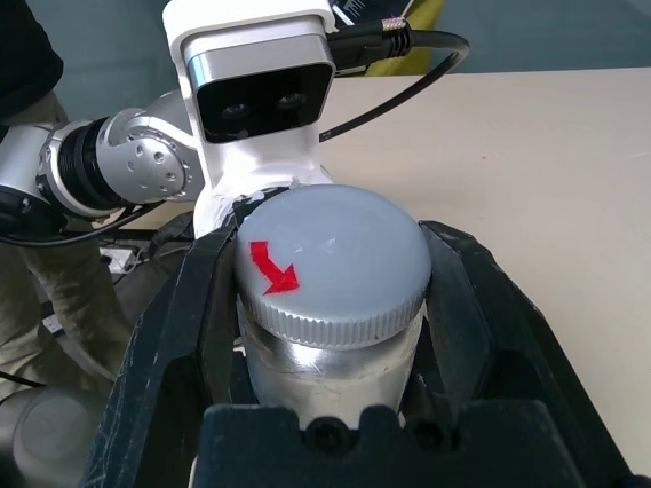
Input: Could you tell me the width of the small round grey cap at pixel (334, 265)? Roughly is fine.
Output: I'd put it at 49 mm.
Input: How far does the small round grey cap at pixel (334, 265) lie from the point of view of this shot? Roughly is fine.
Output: The small round grey cap at pixel (334, 265) sits about 113 mm away.
